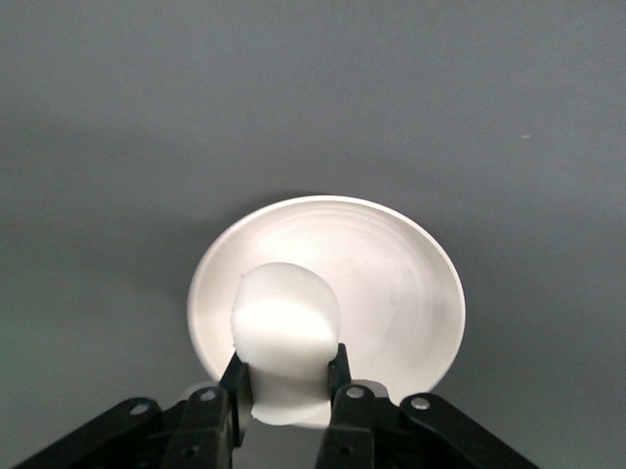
Input: Which is more close to camera, the bun at (284, 318) or the round cream plate at (390, 283)?
Output: The bun.
Input: Estimate the extra distance from the camera to the point at (149, 260) compared with the point at (265, 269). (Unit: centimetres) No need to be exact.
Output: Roughly 14 cm.
Input: Along the viewing direction, how far away is the point at (459, 127)? (Unit: centimetres) No need to be exact.
Output: Roughly 25 cm.
Input: Work out how far the point at (198, 442) is from the camera's viewpoint. (Unit: centimetres) No need to be exact.
Output: Roughly 9 cm.
Input: Find the depth of the point at (518, 153). (Unit: centimetres) No need to be exact.
Output: Roughly 25 cm.
Input: What's the depth of the point at (326, 258) in this frame? (Unit: centimetres) No need to be exact.
Output: Roughly 28 cm.
